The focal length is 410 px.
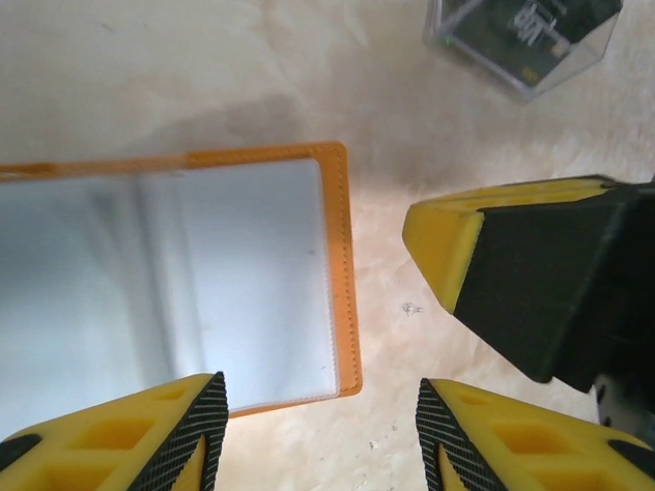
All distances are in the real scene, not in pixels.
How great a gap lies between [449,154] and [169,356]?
18.6cm

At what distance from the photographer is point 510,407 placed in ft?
0.249

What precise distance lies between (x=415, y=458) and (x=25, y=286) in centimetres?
22.5

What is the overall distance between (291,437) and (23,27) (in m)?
0.191

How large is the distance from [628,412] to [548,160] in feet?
0.808

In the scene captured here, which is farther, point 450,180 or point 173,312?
point 450,180

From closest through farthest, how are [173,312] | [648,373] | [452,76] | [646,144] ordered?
[648,373] < [173,312] < [452,76] < [646,144]

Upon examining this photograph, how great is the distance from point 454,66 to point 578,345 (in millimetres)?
179

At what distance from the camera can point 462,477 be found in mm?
68

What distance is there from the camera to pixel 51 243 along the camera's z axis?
4.90 inches

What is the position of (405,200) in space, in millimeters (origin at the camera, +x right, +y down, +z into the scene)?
(43, -25, 224)

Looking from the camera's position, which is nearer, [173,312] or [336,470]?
[173,312]

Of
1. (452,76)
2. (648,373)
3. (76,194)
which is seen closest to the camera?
(648,373)

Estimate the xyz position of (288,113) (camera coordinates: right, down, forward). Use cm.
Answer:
(-1.7, -5.8, 17.9)

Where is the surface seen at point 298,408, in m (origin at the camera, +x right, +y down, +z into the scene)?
(-0.014, 0.078, 0.195)

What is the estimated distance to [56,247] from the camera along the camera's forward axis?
0.412 ft

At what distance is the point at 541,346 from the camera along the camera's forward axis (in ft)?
0.391

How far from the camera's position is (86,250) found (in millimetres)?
130

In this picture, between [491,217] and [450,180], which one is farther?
[450,180]

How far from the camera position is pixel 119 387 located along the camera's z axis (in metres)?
0.139

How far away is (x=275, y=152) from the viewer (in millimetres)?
160

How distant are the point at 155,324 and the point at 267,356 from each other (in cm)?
4.6

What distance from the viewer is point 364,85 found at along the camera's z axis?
0.201 meters
